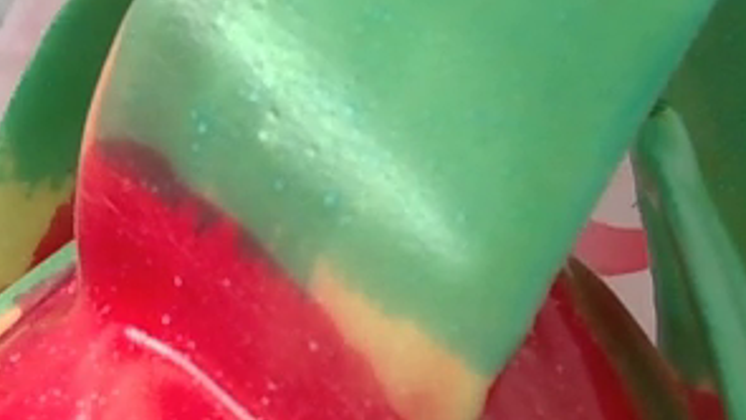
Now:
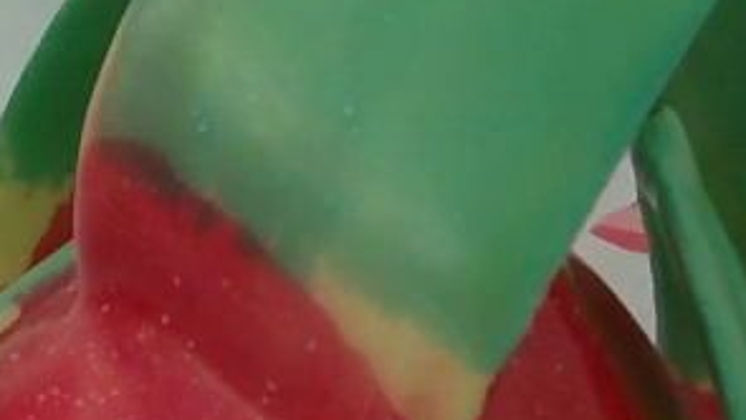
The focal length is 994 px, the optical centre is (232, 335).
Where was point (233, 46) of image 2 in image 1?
moved
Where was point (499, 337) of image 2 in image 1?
moved
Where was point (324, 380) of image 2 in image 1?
moved
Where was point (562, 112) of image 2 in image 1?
moved
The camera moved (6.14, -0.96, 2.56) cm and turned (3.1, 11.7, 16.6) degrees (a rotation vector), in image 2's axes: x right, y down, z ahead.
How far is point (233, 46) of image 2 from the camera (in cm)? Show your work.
Same point in image 1: it moved, so can't triangulate
Depth ~ 6.2 cm
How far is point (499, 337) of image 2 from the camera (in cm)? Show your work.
Same point in image 1: it moved, so can't triangulate
Depth ~ 6.0 cm
